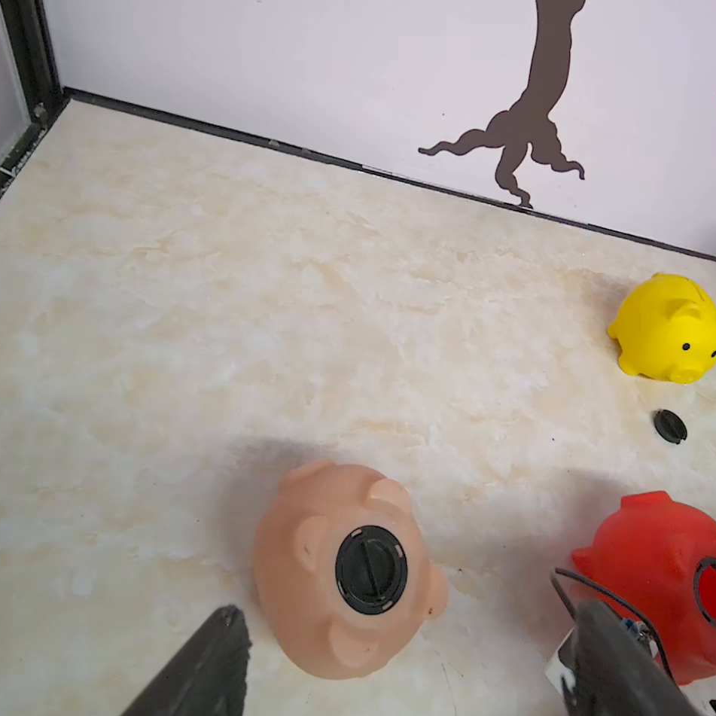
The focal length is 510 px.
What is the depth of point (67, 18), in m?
0.56
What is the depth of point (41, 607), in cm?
30.8
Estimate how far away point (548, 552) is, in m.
0.43
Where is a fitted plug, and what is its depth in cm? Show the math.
Pixel: (371, 568)
Opposite edges: (335, 565), (408, 575)
Span in pixels = sqrt((408 - 335)^2 + (575 - 565)^2) = 74 px
Actual span: about 4.3 cm
Depth = focal length * actual span / span in pixels = 510 * 4.3 / 74 = 29.6 cm
